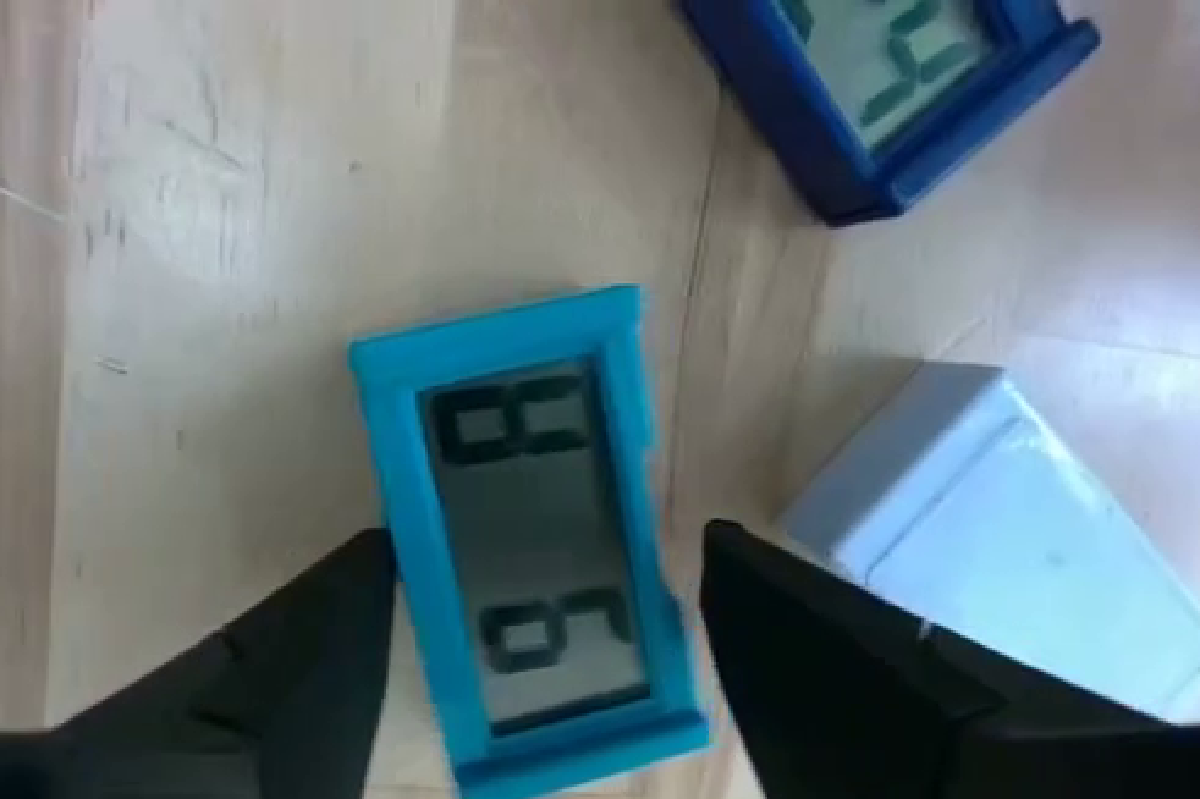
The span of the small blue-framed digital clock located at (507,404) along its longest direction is 2.4 inches.
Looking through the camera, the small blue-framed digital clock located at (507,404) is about 3.8 inches away.
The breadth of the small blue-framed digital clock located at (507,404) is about 1.2 inches.
